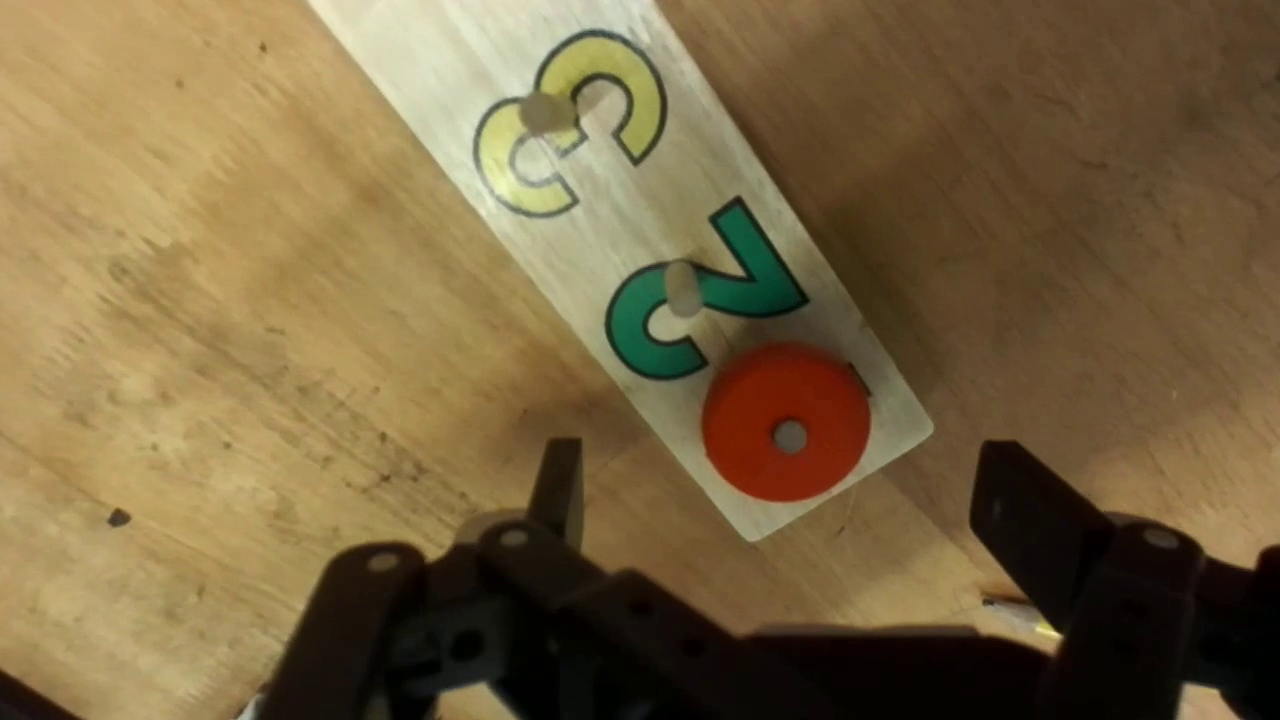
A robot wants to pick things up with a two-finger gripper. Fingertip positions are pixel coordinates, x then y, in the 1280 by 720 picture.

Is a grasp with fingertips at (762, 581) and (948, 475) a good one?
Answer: No

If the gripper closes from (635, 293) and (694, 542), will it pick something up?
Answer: No

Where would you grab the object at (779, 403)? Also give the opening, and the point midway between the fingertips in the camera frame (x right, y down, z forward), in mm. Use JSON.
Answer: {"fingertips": [[662, 447], [900, 361]], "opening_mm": 59, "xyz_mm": [32, 10, 173]}

